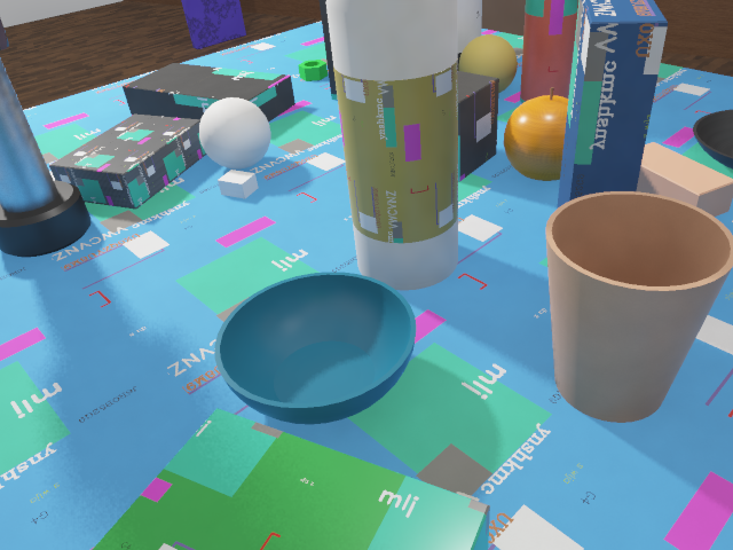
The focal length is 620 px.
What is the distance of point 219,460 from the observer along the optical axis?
0.820 feet

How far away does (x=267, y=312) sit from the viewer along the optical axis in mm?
391

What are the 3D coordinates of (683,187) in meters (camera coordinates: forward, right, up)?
(0.466, 0.243, 0.067)

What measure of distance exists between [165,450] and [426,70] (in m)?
0.255

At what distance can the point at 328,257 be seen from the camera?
48.1 cm

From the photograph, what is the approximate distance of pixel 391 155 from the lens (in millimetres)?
378

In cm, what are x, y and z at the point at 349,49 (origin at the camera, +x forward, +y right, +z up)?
(35.1, -0.9, 12.6)

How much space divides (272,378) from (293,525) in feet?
0.513

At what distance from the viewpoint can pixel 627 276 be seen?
347mm

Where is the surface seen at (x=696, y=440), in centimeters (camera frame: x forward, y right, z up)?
(31.5, 17.2, -8.6)

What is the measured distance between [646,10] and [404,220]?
7.23 inches

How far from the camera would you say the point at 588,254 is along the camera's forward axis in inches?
13.48

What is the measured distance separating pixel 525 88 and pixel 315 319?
1.347 ft

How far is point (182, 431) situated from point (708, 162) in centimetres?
49.6

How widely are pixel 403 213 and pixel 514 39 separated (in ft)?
1.980

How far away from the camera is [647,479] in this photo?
300 millimetres

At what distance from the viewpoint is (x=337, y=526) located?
221mm

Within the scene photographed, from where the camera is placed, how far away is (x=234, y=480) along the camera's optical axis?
24.1 cm
